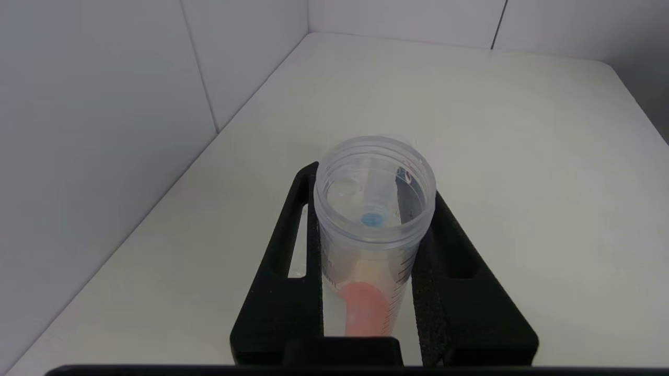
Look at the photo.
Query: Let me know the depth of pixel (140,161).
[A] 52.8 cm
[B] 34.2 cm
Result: [B]
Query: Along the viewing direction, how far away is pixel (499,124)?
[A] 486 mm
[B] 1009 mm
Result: [A]
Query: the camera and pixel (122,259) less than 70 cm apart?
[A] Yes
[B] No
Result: [A]
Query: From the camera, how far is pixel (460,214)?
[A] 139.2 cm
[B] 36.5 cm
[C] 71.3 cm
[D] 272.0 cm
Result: [B]
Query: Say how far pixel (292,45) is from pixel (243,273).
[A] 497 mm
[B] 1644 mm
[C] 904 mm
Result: [A]
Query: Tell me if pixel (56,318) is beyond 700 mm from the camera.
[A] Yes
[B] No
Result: [B]
